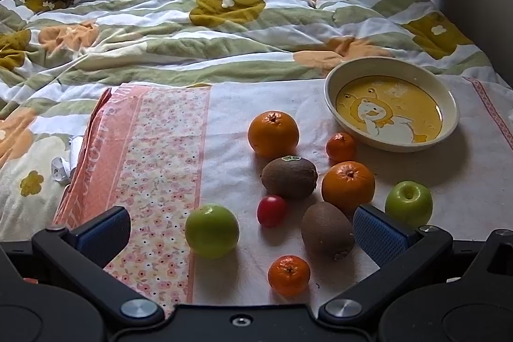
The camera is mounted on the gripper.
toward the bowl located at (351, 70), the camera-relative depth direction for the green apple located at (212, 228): farther
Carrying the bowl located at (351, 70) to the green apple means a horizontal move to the left in the frame.
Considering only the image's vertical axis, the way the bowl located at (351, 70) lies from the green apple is up.
